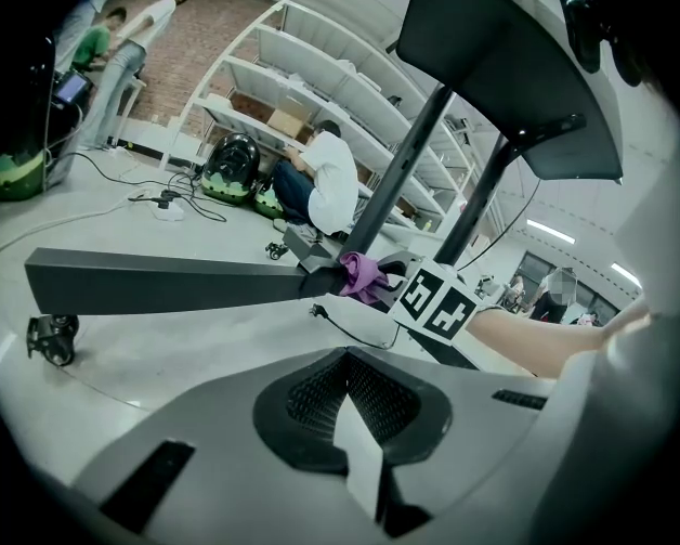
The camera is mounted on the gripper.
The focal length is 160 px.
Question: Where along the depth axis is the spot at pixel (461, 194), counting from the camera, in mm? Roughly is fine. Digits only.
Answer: 1940

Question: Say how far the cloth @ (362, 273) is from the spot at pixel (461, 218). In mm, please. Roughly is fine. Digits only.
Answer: 267

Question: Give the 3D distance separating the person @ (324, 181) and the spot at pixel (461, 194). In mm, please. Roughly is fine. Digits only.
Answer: 2282

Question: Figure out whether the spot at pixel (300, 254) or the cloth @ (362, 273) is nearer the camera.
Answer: cloth @ (362, 273)

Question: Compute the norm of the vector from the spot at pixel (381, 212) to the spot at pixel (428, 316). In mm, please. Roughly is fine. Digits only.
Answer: 215

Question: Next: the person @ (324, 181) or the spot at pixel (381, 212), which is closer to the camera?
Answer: spot at pixel (381, 212)

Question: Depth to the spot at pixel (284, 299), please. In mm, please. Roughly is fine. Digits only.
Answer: 245

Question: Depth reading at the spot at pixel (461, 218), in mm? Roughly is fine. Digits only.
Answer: 307

